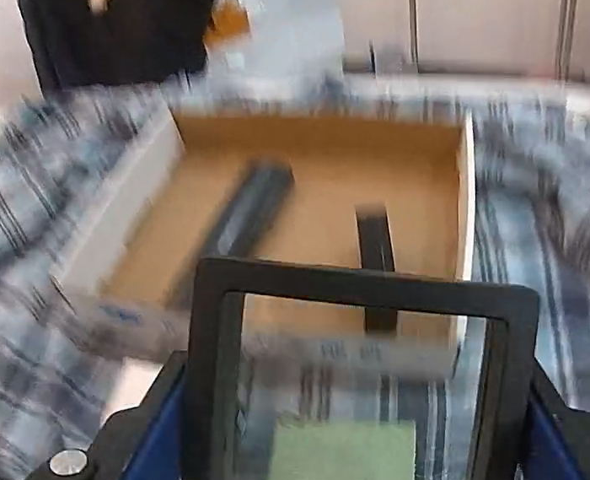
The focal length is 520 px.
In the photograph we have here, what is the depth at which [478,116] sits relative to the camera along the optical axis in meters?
0.39

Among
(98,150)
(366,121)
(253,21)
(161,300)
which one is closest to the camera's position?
(161,300)

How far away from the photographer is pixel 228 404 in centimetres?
10.3

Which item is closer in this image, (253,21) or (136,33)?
(136,33)

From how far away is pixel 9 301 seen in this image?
349 mm

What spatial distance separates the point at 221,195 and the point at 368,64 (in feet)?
5.26

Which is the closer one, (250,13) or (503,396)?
(503,396)

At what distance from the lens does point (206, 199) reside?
0.38 meters

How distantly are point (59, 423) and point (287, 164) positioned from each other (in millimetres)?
248

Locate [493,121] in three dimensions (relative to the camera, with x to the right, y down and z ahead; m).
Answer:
(0.156, -0.094, 0.380)

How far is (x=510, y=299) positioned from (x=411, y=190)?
0.890 ft

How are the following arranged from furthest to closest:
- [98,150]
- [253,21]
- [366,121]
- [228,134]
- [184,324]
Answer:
[253,21], [98,150], [228,134], [366,121], [184,324]

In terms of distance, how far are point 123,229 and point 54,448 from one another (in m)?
0.16

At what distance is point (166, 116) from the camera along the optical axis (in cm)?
40.1

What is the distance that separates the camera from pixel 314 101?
1.456 ft

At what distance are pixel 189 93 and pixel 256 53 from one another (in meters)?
1.83

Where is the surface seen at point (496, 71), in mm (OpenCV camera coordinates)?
(702, -594, 1656)

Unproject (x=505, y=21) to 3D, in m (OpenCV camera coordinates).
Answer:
(0.687, -0.727, 1.510)

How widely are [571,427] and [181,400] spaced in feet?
0.25

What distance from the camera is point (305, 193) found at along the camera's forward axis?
0.37 m

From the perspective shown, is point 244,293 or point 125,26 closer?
point 244,293

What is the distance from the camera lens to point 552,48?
1.51m

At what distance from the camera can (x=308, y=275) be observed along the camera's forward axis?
0.10m
